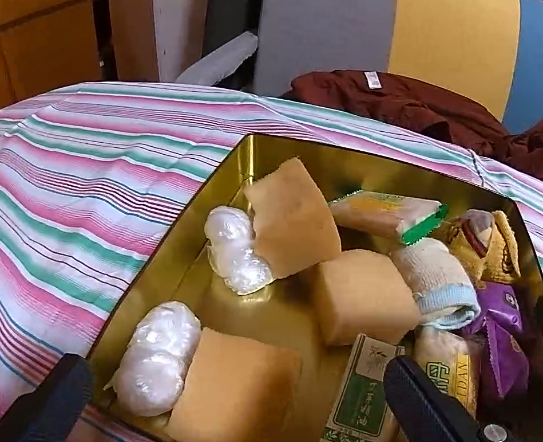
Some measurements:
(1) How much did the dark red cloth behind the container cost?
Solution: I can't tell what it cost from the photo.
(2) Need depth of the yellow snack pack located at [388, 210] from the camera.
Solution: The yellow snack pack located at [388, 210] sits about 0.257 m away.
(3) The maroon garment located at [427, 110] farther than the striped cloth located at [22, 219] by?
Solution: By about 0.477 m.
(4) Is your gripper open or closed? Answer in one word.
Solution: Open
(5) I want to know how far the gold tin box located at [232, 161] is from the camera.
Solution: The depth is 0.305 m.
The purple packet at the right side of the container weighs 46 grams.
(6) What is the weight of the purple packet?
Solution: 46 grams
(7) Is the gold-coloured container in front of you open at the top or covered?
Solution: It is open at the top, with the items inside visible.
